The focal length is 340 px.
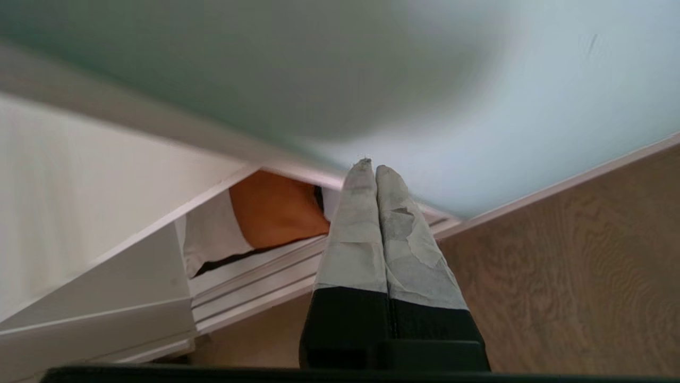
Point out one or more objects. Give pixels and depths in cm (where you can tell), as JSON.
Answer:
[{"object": "cushion", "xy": [265, 213], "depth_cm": 73.2}, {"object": "door", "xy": [451, 106]}]

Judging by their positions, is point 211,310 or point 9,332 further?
point 211,310

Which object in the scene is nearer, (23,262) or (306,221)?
(23,262)

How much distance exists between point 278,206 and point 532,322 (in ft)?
1.862

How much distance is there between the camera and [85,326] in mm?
736

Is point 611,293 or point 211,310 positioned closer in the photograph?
point 611,293

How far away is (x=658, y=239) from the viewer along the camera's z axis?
2.039 ft

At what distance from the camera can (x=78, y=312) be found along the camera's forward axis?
2.378 ft

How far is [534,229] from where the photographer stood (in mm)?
701

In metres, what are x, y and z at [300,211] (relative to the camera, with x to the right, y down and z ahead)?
(-0.085, 0.038, 0.706)

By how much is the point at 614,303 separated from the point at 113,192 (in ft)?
2.772

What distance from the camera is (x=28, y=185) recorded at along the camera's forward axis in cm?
49.2

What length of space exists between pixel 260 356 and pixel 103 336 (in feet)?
1.232

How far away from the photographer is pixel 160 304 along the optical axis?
89.6 centimetres

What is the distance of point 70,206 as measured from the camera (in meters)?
0.450

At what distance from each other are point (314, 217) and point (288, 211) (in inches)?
2.27

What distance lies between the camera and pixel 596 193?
66.5 centimetres

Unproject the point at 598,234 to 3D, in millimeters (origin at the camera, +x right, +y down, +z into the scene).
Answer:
(495, 80, 657)
